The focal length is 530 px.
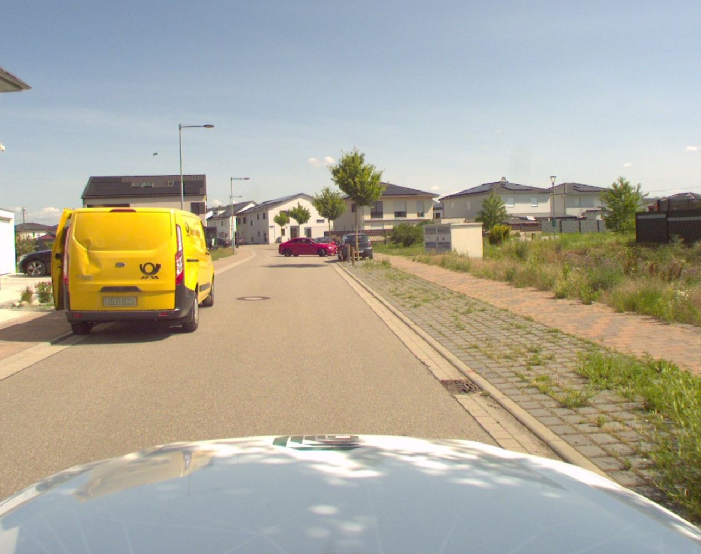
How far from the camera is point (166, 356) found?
6.76 meters

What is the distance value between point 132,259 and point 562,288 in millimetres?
8273

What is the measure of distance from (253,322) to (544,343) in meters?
4.80

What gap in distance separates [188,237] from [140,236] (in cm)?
83

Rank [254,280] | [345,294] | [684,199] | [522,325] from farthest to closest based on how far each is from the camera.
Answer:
[684,199] > [254,280] > [345,294] > [522,325]

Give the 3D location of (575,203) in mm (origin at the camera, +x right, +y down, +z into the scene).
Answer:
(31387, -10447, 76884)

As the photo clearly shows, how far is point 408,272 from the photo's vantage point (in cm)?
1921

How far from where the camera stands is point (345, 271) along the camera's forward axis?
2159 centimetres

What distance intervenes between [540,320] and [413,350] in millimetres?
2746

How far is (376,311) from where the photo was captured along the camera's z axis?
10.6m

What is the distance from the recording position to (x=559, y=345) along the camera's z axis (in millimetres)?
6960

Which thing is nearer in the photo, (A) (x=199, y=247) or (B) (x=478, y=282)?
(A) (x=199, y=247)

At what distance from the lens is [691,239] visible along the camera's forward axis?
1187 inches

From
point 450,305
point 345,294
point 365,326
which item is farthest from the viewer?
point 345,294

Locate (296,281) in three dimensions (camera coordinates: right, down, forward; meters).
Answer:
(-1.86, 0.13, 17.42)

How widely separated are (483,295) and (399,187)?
57966mm

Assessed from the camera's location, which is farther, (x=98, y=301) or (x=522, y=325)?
(x=522, y=325)

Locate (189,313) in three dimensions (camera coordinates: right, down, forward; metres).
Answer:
(-2.55, 0.56, 8.19)

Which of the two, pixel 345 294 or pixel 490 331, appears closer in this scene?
pixel 490 331

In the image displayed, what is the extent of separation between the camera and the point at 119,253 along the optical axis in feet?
24.6

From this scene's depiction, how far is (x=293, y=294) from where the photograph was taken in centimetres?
1356

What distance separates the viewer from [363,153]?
2577 cm

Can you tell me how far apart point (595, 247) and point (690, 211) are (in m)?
5.50
